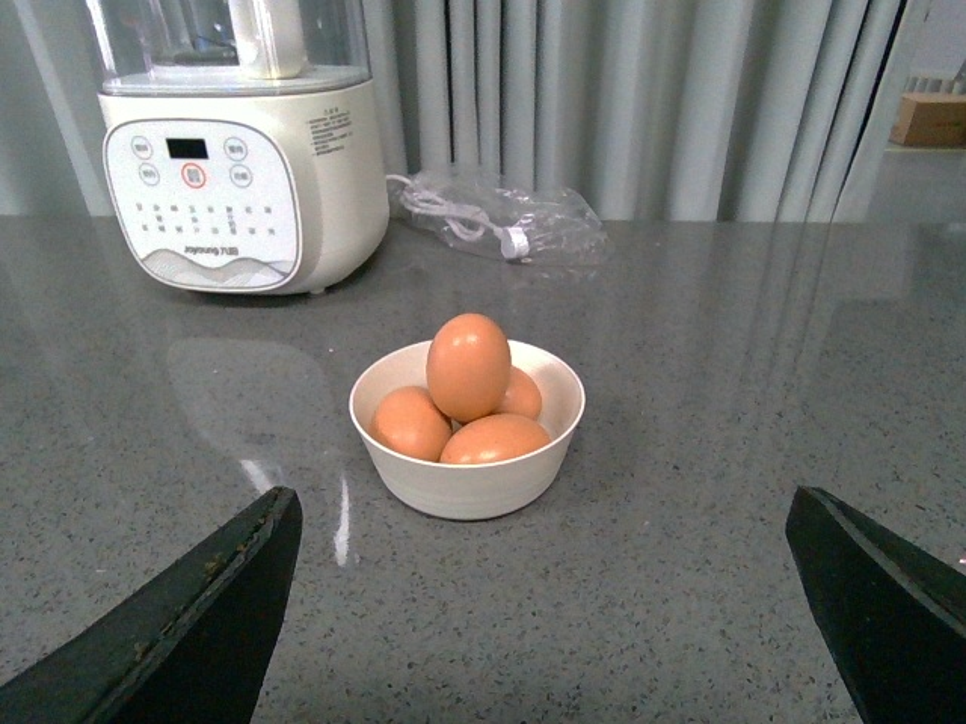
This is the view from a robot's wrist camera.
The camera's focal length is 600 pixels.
<question>How many meters is the egg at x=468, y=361 from the camera along each axis? The axes are x forward, y left, z up; give signed x, y, z.</question>
<answer>[0.286, 0.008, 0.004]</answer>
